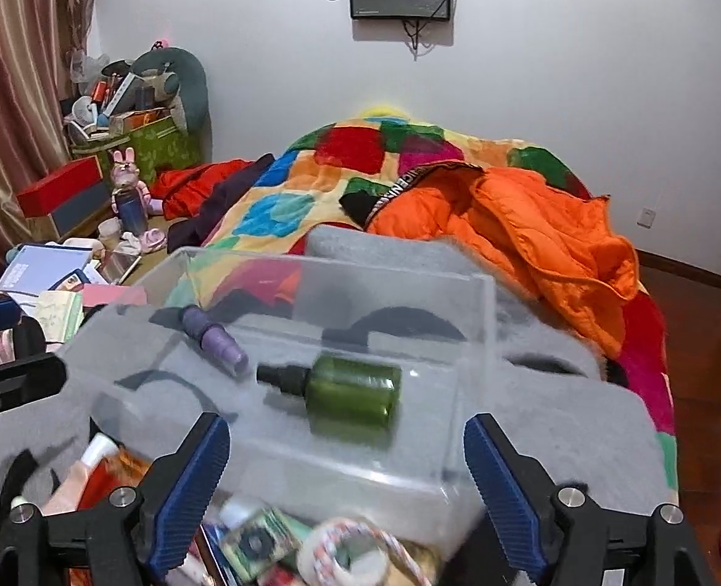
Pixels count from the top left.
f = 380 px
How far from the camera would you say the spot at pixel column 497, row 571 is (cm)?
Estimated at 14.8cm.
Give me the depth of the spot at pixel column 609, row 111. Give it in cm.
Its depth is about 126.3cm.
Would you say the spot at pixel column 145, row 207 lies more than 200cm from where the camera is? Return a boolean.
False
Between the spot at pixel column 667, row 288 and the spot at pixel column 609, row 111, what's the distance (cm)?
About 90.7cm apart.
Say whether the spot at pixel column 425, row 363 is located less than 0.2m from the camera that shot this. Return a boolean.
False
